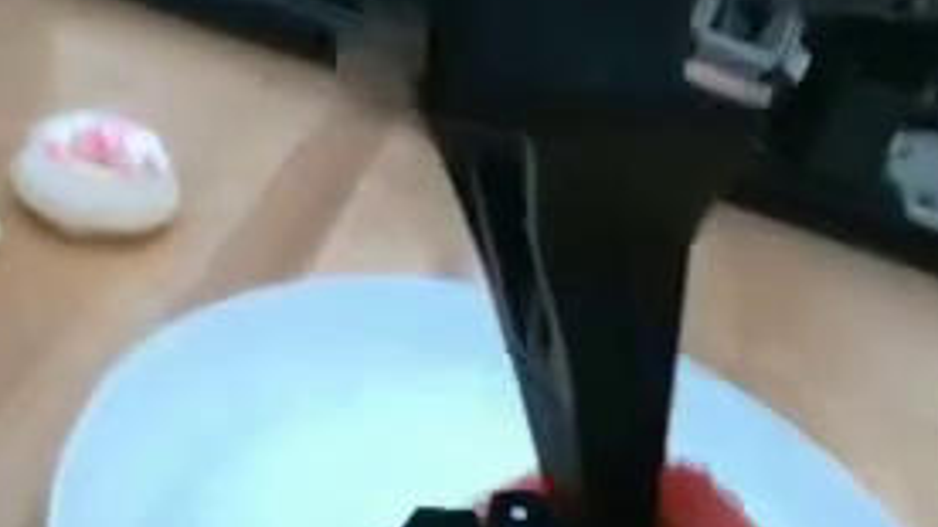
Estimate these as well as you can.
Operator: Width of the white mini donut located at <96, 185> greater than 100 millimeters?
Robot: no
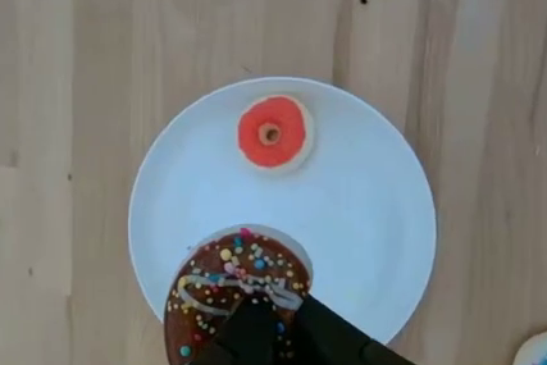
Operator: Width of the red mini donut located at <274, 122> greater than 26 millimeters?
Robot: yes
